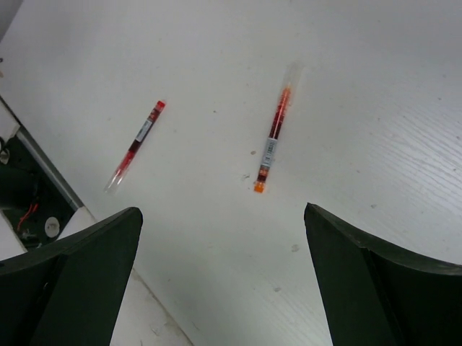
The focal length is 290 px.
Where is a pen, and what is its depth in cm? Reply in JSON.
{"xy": [118, 176], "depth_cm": 38.0}
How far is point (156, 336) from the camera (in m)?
0.332
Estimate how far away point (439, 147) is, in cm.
24.5
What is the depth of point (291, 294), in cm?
28.0
